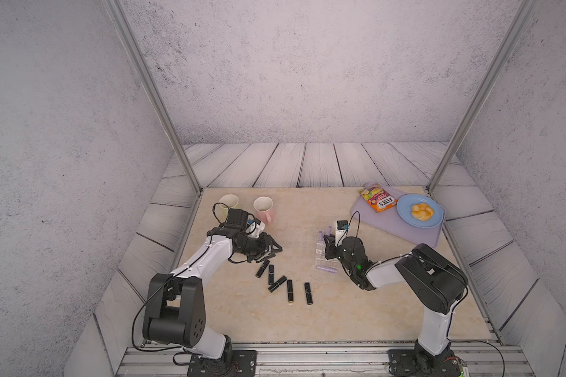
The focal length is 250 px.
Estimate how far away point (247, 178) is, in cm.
123.1
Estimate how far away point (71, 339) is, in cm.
58.6
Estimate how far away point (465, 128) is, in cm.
98.9
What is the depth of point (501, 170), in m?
0.84
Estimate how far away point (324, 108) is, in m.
0.96
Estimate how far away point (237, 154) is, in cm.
112.6
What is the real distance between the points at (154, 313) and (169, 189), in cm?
70.4
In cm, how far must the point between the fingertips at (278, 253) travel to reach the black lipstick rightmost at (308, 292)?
17.8
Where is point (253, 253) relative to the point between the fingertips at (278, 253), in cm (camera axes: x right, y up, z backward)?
-7.2, 1.6, 9.0
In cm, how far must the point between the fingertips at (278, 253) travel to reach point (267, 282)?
13.6
